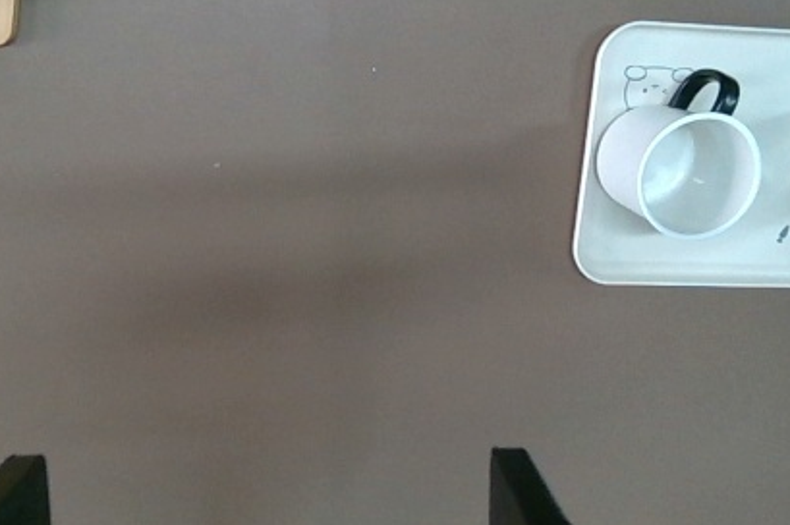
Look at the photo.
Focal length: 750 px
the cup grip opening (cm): 10
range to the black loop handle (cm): 55
